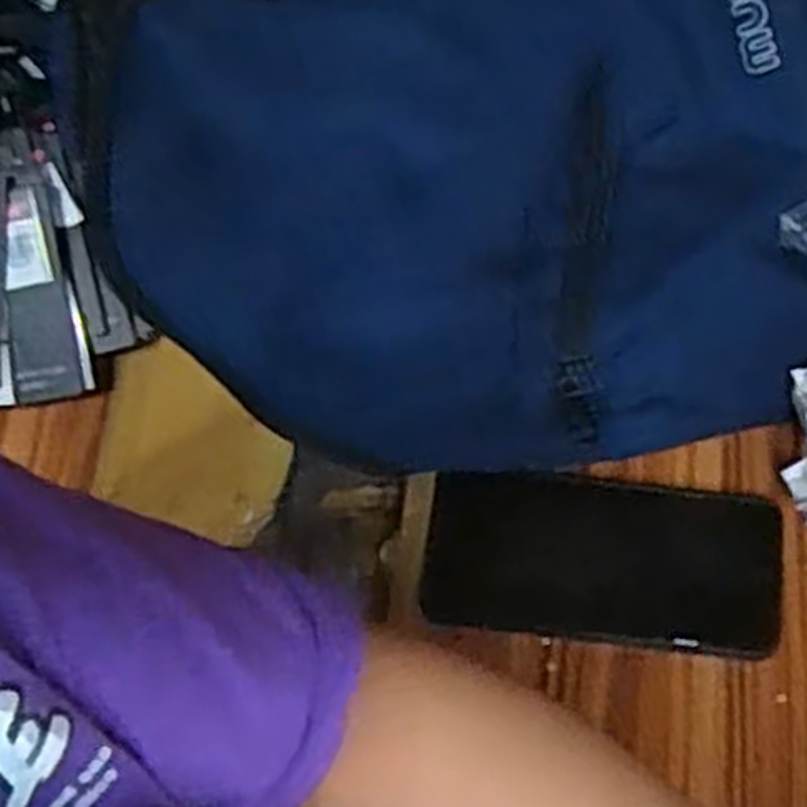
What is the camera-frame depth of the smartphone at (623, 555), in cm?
57.9
